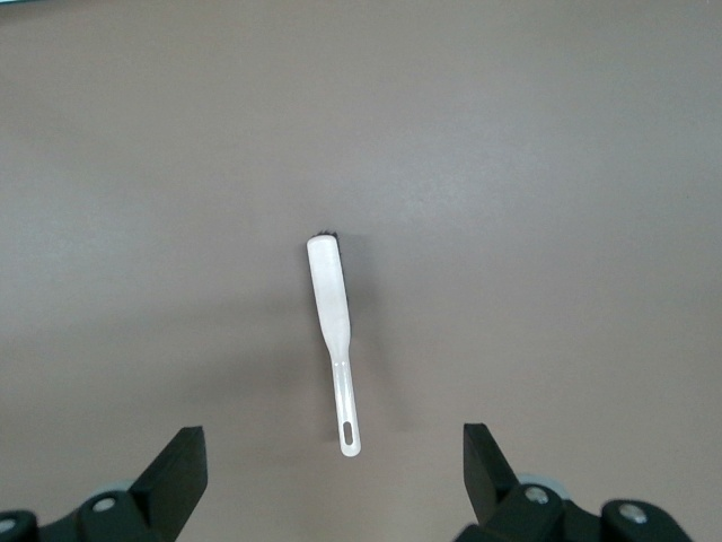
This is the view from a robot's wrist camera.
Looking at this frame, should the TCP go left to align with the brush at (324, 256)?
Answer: yes
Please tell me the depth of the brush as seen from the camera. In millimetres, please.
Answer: 543
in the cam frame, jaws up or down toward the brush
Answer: up
